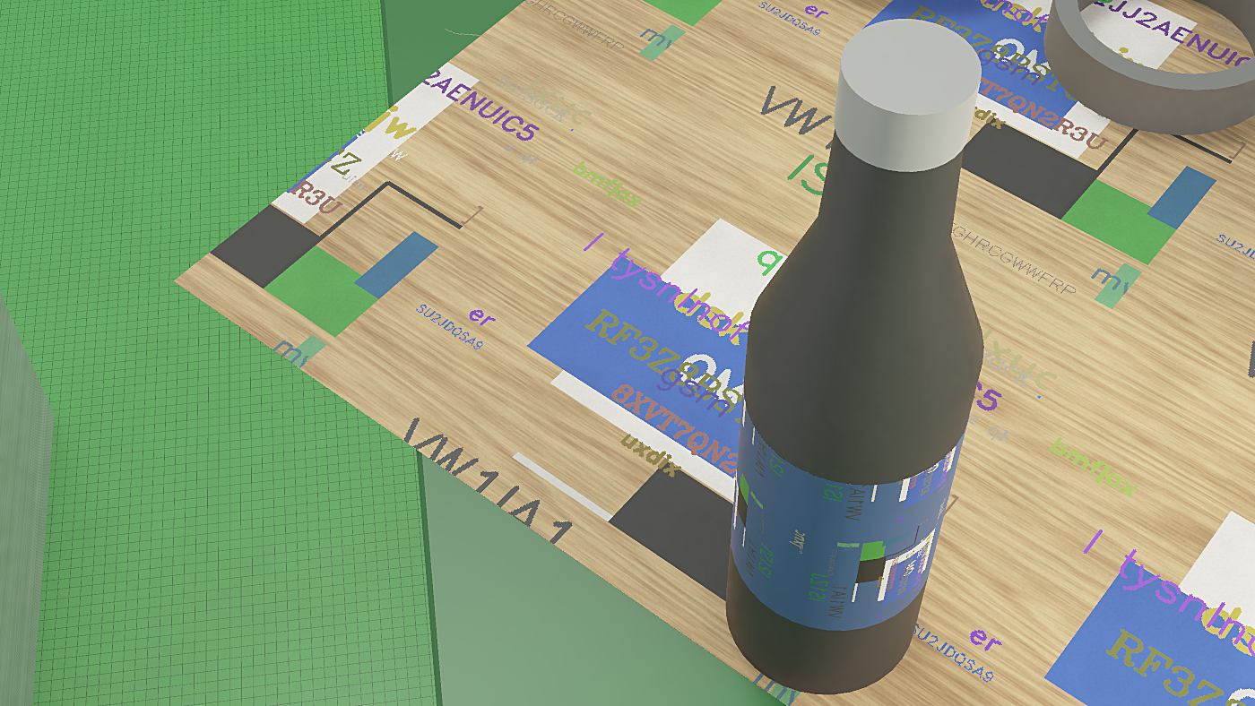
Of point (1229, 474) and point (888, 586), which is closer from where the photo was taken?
point (888, 586)

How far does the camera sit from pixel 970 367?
1.438 feet

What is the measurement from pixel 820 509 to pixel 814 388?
4.6cm

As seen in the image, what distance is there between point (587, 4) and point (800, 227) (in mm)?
149

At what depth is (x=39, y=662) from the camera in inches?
48.07

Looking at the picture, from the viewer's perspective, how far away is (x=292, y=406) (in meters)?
1.356

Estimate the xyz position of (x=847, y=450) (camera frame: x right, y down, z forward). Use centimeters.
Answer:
(5.5, 2.4, 44.0)

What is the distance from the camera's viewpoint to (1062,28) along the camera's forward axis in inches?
27.33

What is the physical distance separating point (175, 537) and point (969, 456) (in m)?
0.824

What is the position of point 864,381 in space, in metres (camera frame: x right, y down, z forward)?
(0.057, 0.007, 0.425)

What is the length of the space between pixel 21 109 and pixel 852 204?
1.312 meters

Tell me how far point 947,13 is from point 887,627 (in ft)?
1.033

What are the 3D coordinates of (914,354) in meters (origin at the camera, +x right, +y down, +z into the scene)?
(0.069, 0.000, 0.422)

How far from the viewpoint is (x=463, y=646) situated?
0.552m

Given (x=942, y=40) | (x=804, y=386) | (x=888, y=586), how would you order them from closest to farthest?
(x=942, y=40)
(x=804, y=386)
(x=888, y=586)

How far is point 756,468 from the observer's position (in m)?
0.473

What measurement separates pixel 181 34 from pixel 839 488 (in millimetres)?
1294

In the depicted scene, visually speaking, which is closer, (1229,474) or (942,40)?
(942,40)

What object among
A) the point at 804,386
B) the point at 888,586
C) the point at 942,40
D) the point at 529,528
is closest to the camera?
the point at 942,40

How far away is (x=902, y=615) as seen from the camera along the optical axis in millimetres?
518

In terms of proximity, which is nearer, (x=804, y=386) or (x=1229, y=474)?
(x=804, y=386)

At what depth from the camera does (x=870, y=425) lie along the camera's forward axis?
1.416 feet

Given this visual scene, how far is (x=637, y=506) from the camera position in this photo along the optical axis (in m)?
0.584
